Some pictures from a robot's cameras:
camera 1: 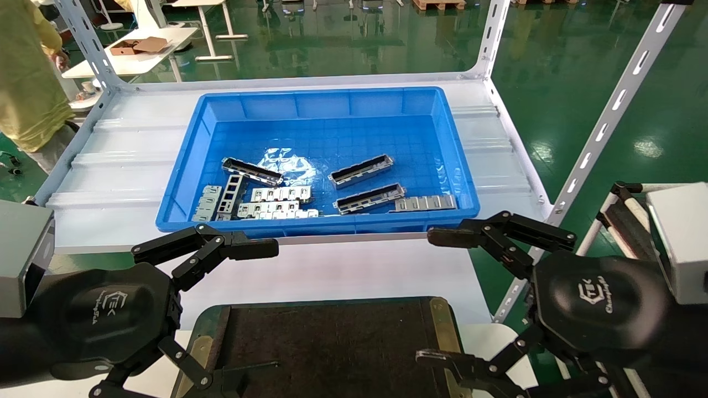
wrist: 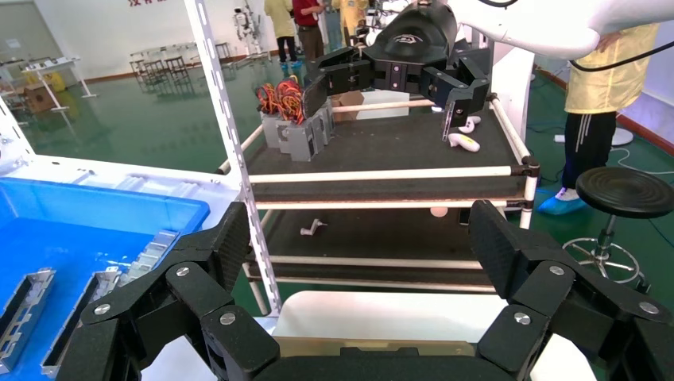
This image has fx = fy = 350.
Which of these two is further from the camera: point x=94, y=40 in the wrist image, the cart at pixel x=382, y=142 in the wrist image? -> point x=94, y=40 in the wrist image
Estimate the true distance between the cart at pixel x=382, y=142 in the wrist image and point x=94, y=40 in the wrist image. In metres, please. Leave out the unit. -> 5.93
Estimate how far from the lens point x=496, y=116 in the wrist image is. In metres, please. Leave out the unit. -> 1.46
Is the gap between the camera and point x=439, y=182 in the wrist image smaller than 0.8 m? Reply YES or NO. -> NO
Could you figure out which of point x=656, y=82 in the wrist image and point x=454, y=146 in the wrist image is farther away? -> point x=656, y=82 in the wrist image
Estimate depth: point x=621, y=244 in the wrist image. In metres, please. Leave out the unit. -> 1.90
